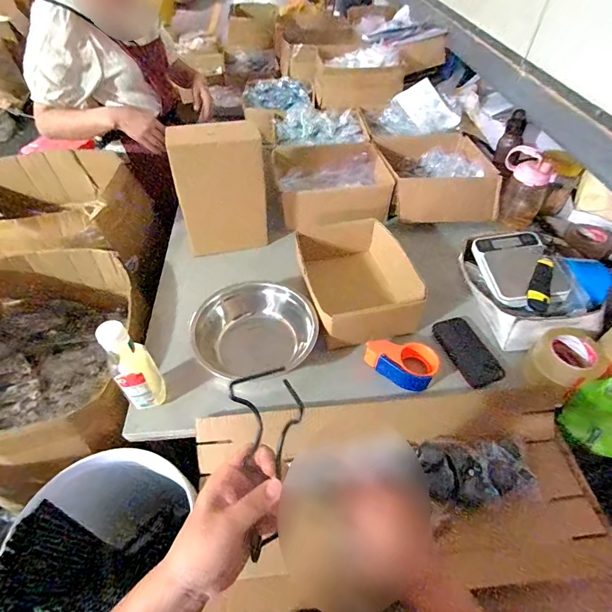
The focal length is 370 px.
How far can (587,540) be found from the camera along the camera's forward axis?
625mm

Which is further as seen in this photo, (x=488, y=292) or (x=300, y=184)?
(x=300, y=184)

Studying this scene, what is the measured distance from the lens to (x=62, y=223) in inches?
35.96

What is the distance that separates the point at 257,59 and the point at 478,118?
110.5cm

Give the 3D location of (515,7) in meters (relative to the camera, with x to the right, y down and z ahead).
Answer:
(0.747, -1.064, 1.324)

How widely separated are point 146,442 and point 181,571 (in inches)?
17.65

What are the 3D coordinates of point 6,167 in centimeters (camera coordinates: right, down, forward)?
(-92.0, -42.6, 113.9)

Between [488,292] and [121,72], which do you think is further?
[121,72]

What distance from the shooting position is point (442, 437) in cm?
70.2

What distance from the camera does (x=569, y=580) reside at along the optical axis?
61.5 centimetres

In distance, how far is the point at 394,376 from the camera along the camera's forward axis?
28.59 inches

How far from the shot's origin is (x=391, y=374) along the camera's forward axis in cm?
72.9

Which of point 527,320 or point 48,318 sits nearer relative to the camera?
point 527,320

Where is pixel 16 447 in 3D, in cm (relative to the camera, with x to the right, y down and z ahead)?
(-49.0, 24.0, 62.8)

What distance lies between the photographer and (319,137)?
1271 millimetres

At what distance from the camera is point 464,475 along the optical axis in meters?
0.64

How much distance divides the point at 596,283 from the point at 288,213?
0.73 m

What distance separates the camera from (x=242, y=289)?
0.80 meters

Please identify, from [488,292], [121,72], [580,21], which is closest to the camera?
[488,292]

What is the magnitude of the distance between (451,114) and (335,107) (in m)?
0.43

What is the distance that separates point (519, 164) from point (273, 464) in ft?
3.64

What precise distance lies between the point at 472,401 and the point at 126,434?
660mm

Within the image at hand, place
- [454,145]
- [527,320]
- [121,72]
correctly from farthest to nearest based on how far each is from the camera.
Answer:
1. [454,145]
2. [121,72]
3. [527,320]
